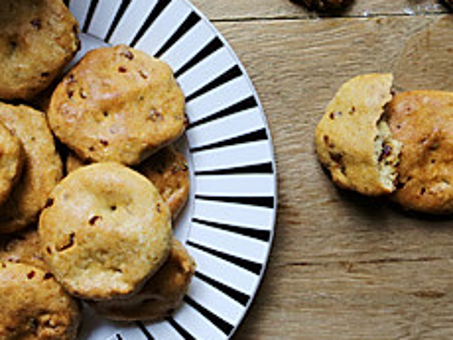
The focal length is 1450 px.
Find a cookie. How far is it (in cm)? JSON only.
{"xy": [105, 230], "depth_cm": 52.8}
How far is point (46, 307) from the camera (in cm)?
54.5
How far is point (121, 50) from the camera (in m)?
0.555
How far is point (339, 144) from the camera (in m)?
0.564
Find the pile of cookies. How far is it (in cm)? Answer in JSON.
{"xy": [10, 179], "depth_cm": 53.5}
